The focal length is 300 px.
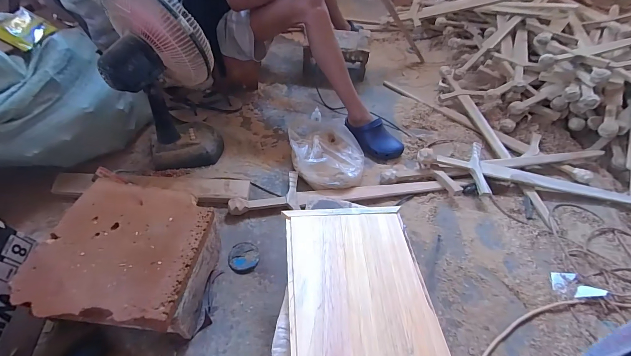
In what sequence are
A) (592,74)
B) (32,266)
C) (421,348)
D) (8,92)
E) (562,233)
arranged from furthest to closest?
(592,74) → (562,233) → (8,92) → (32,266) → (421,348)

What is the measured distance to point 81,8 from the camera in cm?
100.3

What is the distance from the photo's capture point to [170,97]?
1207 mm

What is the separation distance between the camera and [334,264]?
0.63 m

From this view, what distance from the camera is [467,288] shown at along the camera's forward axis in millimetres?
847

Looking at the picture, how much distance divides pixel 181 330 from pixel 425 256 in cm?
67.4

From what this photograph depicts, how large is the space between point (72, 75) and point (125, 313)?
73.6cm

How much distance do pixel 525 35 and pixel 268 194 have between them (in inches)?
58.12

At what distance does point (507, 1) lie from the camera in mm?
1599

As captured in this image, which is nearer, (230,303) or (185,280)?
(185,280)

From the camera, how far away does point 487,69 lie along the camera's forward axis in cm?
147.7

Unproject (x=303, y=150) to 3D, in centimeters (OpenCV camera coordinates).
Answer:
(-4.5, -9.7, 104.6)

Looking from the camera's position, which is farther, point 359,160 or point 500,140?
point 500,140

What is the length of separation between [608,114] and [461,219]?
855mm

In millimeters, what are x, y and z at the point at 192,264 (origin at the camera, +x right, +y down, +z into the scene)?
(-276, 193, 655)

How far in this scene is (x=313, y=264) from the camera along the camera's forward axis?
2.057 ft

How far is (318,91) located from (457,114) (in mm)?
643

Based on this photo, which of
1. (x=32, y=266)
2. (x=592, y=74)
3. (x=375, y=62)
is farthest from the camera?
(x=375, y=62)

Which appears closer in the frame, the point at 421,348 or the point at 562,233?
the point at 421,348

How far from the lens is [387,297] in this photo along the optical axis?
1.950ft

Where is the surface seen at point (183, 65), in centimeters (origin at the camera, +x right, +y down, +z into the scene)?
(-37.4, -31.8, 81.9)

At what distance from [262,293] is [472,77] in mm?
1482

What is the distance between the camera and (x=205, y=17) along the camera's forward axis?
1.14 m
